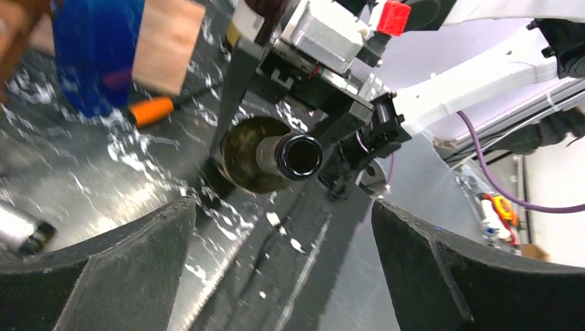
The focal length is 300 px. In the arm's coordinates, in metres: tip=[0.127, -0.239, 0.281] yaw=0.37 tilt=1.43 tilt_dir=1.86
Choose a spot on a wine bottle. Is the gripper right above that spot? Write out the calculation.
Wine bottle: pixel (271, 156)
Going straight down, the gripper lands at: (174, 284)
Error right in the image ≈ 0.001 m
Error up in the image ≈ 0.039 m
Image right, in the arm's axes = (cos(yaw), sin(yaw)) = (cos(0.37), sin(0.37)) = (0.932, 0.362)
Image up, in the arm's axes = (-sin(yaw), cos(yaw)) = (-0.362, 0.932)
Move = error right · image right + error up · image up = 0.001 · (0.932, 0.362) + 0.039 · (-0.362, 0.932) = (-0.013, 0.037) m
New position = tip + move = (0.127, -0.239) + (-0.013, 0.037) = (0.114, -0.202) m
Distance to move = √((-0.013)² + 0.037²) = 0.039 m
Lined up (within 0.02 m)? 0.039 ≥ 0.02, so no
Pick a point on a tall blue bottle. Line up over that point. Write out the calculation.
Tall blue bottle: pixel (96, 24)
Going straight down, the gripper lands at: (174, 284)
Error right in the image ≈ -0.139 m
Error up in the image ≈ 0.195 m
Image right, in the arm's axes = (cos(yaw), sin(yaw)) = (cos(0.37), sin(0.37)) = (0.932, 0.362)
Image up, in the arm's axes = (-sin(yaw), cos(yaw)) = (-0.362, 0.932)
Move = error right · image right + error up · image up = -0.139 · (0.932, 0.362) + 0.195 · (-0.362, 0.932) = (-0.200, 0.131) m
New position = tip + move = (0.127, -0.239) + (-0.200, 0.131) = (-0.073, -0.108) m
Distance to move = √((-0.200)² + 0.131²) = 0.239 m
Lined up to begin with (within 0.02 m)? 0.239 ≥ 0.02, so no
